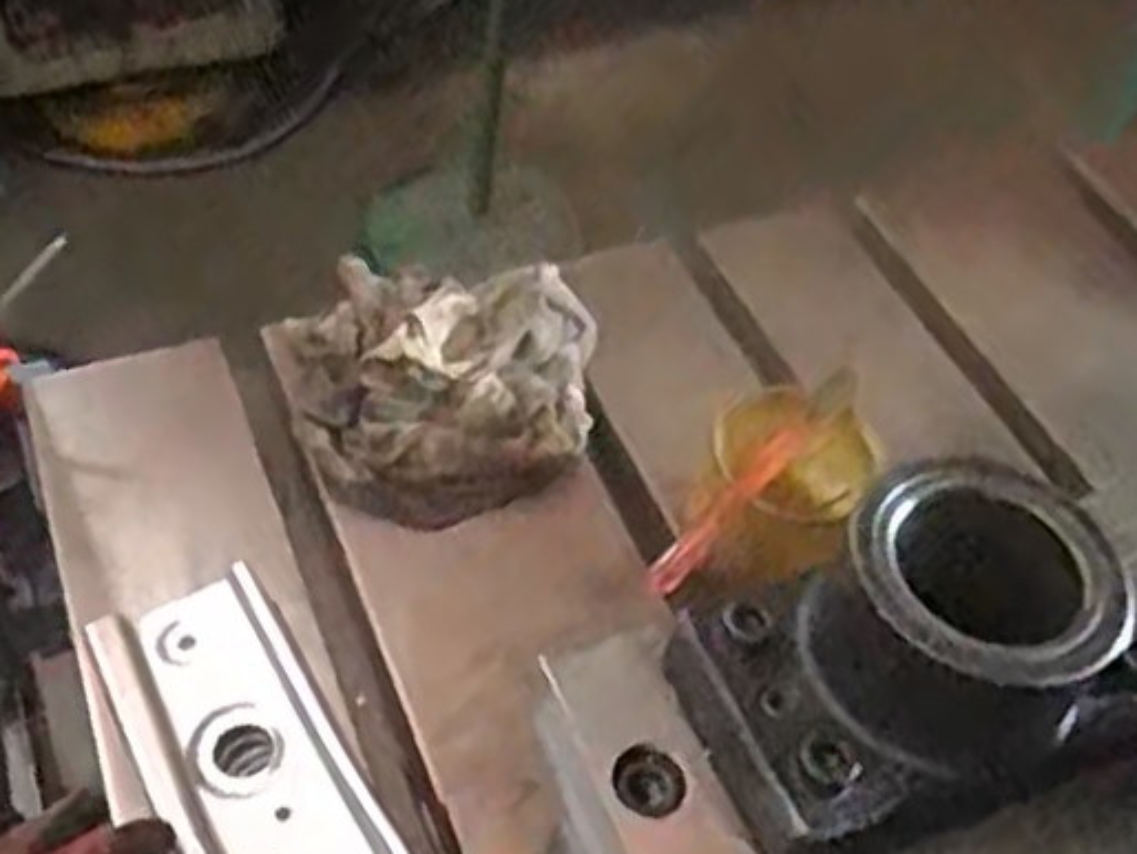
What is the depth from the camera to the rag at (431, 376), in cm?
77.0
